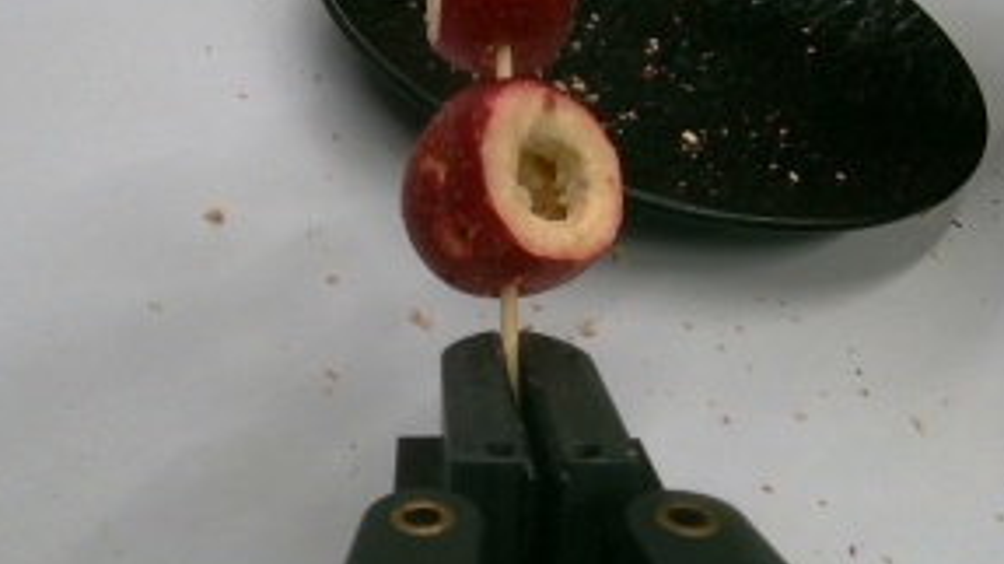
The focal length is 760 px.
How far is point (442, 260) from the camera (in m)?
0.09
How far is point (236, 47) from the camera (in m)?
0.22
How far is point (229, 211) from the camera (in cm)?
17.7
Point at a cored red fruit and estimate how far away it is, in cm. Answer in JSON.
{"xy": [508, 201], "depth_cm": 7.9}
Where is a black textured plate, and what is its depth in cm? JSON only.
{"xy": [771, 82], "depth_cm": 23.8}
